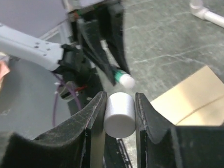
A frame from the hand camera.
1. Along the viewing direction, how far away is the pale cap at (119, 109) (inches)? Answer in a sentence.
The estimated depth of the pale cap at (119, 109) from the camera is 4.8 inches.
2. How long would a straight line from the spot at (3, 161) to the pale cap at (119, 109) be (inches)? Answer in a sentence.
The Euclidean distance from the spot at (3, 161) to the pale cap at (119, 109) measures 3.5 inches.
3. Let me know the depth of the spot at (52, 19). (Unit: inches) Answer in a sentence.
Looking through the camera, the spot at (52, 19) is about 32.9 inches away.
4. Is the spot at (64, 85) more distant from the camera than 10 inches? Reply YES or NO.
YES
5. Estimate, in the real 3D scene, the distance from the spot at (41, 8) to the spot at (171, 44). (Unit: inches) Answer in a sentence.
distance from the spot at (41, 8) to the spot at (171, 44) is roughly 19.4 inches
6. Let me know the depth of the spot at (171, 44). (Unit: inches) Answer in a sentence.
The depth of the spot at (171, 44) is 24.3 inches.
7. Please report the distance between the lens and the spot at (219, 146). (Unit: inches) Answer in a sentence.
The spot at (219, 146) has a depth from the camera of 1.2 inches.
